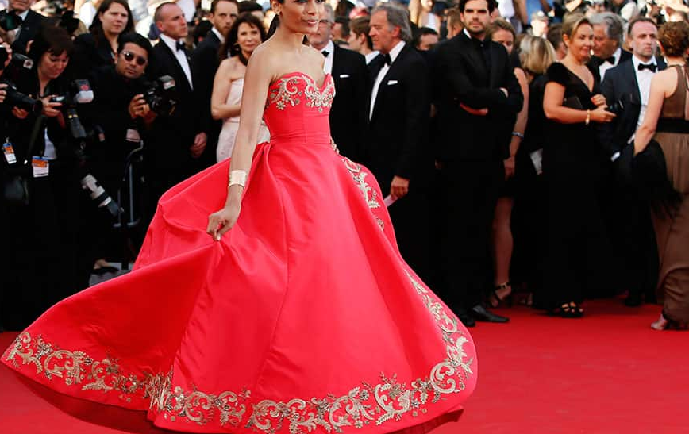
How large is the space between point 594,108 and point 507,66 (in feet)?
2.06

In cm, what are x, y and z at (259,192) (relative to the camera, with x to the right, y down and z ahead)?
(-28, -8, 402)

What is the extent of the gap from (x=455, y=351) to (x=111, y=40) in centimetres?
481

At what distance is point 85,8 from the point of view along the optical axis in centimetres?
1031

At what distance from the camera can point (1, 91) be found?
654cm

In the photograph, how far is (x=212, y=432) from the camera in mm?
3708

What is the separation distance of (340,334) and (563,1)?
10.1 metres

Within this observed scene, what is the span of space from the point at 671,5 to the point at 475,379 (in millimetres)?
7705

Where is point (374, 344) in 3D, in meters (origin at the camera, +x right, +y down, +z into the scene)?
(0.09, 0.39, 3.81)

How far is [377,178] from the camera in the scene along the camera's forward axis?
7.53m

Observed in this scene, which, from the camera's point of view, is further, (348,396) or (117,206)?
(117,206)

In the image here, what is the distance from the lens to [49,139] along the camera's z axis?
707cm

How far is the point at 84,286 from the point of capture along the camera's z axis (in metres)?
7.62

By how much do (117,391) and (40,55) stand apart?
3273 millimetres

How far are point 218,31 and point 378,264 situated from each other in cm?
480

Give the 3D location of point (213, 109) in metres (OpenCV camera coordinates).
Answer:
(-0.78, -0.64, 7.34)

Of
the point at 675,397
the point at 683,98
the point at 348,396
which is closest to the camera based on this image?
the point at 348,396

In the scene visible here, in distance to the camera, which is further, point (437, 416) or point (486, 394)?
point (486, 394)

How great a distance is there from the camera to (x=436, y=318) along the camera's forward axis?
406cm

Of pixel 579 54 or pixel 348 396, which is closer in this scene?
pixel 348 396

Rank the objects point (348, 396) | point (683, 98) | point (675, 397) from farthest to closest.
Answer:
point (683, 98) → point (675, 397) → point (348, 396)

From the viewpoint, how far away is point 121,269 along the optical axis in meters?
8.07

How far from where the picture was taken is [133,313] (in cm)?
404
